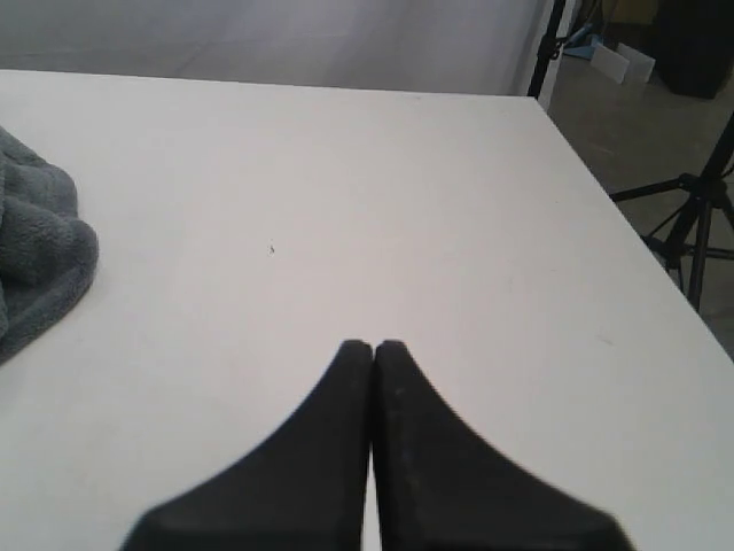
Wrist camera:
What's the lateral misalignment of the towel at (40, 258) relative to the jaws? (Unit: centimetres)
Answer: Left: 18.9 cm.
how much further forward from the gripper tips to the towel at (40, 258)
(Unit: centimetres)
Answer: 21.2 cm.
